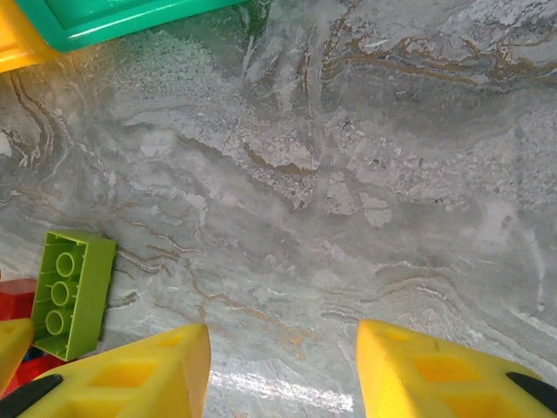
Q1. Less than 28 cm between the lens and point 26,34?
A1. yes

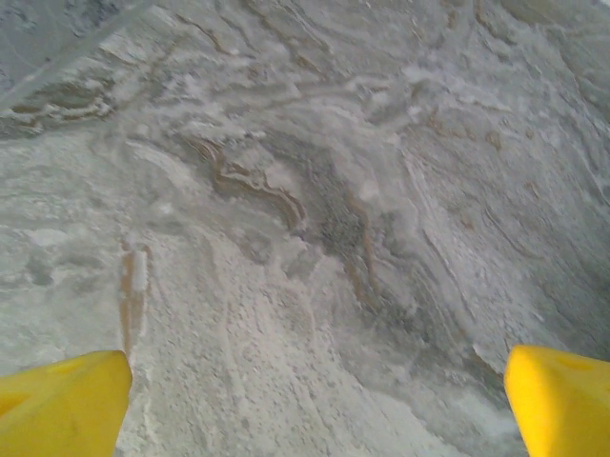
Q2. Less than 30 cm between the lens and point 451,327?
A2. yes

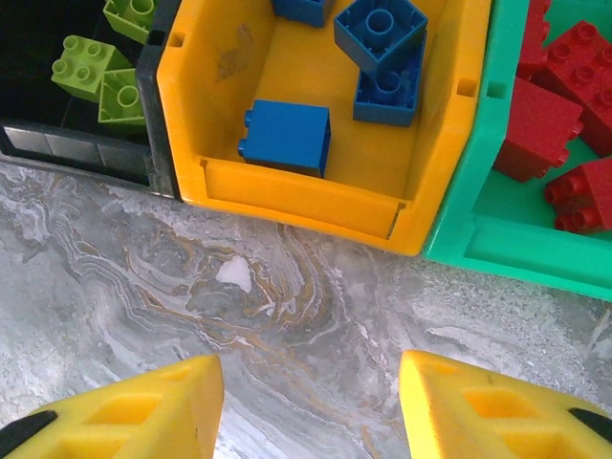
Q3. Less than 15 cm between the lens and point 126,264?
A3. no

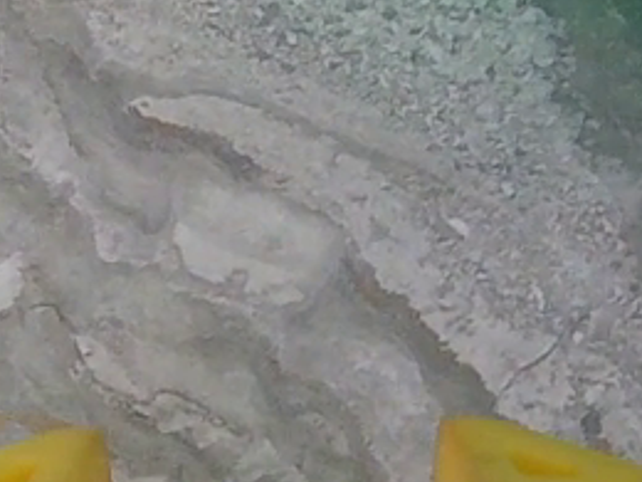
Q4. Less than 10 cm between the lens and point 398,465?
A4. no

